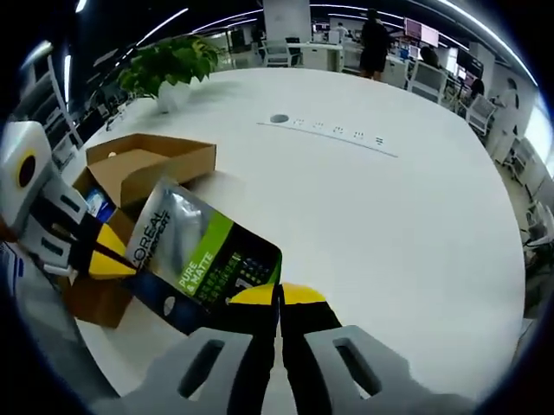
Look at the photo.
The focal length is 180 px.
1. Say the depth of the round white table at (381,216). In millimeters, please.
203 millimetres
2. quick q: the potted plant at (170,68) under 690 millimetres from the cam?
yes
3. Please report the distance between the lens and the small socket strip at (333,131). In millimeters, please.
321 millimetres
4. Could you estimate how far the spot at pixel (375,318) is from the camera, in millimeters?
134 millimetres
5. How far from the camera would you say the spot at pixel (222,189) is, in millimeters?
253 millimetres
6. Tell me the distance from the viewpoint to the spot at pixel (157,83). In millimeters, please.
357 millimetres
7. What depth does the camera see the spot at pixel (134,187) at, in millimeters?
140 millimetres
